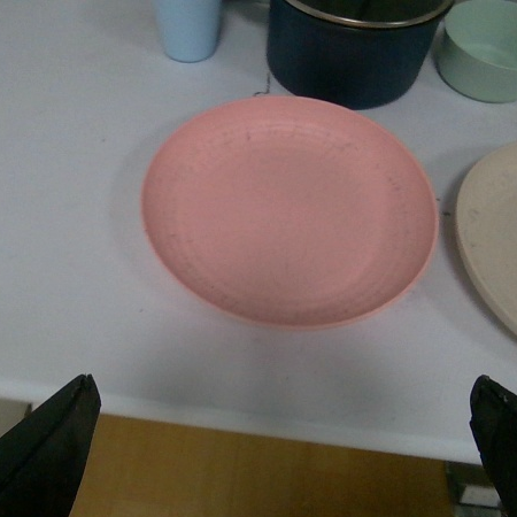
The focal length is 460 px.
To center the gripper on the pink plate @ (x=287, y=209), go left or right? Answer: The pink plate @ (x=287, y=209)? right.
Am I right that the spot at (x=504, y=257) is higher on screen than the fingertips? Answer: Yes.
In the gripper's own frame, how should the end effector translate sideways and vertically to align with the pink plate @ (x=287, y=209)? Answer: It's 1 in to the right and 3 in down in the gripper's frame.
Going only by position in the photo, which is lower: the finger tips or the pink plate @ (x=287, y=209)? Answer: In the photo, the finger tips appear lower than the pink plate @ (x=287, y=209).
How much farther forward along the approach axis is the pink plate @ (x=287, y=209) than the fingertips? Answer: 11 in in the pointing direction.
